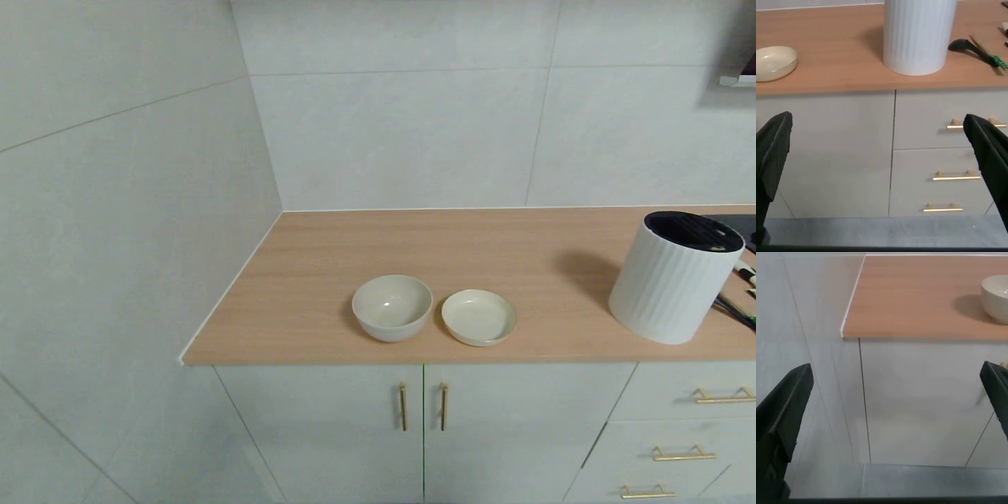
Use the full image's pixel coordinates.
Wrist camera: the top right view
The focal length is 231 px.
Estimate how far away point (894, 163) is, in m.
0.651
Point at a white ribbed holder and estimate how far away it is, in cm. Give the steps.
Pixel: (918, 35)
Endpoints: (883, 37), (949, 37)
Span in the image = 949 - 883 = 66 px
Physical span: about 12.5 cm
Depth = focal length * physical span / span in the image = 231 * 12.5 / 66 = 43.8 cm
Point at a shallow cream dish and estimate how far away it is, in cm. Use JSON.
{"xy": [768, 62], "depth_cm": 52.7}
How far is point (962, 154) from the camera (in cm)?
62.4
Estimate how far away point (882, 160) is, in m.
0.641
